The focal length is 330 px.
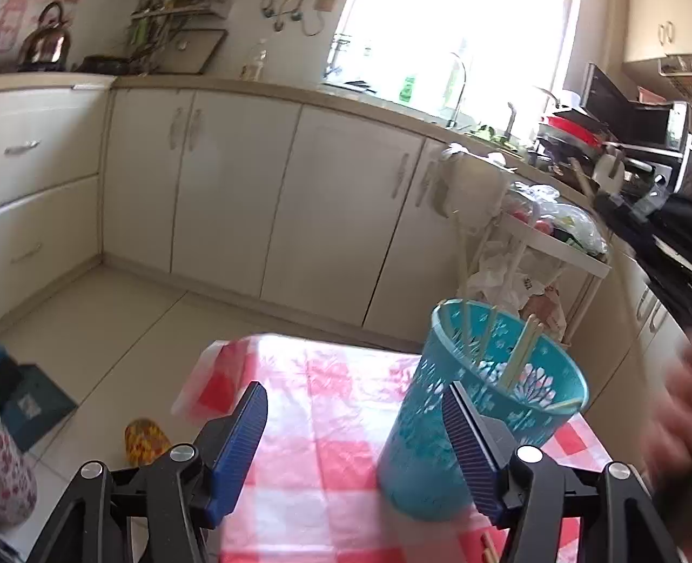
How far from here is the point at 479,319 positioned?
10.51 inches

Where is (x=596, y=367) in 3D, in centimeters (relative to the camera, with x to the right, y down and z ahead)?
(82.7, 27.0, 84.4)

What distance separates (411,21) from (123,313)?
5.743 ft

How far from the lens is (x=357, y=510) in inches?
8.84

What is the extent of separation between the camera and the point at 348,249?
41.66 inches

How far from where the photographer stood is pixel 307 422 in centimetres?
29.9

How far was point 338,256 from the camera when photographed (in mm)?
1071

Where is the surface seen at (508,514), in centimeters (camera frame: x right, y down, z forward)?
(3.8, 5.3, 5.6)

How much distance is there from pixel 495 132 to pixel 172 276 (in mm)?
1288

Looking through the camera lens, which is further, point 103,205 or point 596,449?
point 103,205

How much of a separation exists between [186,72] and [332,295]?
3.976 ft

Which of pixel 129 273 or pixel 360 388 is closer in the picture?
pixel 360 388

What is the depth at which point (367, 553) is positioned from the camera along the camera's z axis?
7.44 inches

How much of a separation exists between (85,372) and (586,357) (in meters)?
1.578

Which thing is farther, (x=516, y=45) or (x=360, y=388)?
(x=516, y=45)

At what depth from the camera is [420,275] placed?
1066 mm

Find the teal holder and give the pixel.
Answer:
(485, 411)

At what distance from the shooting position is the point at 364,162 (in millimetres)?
944
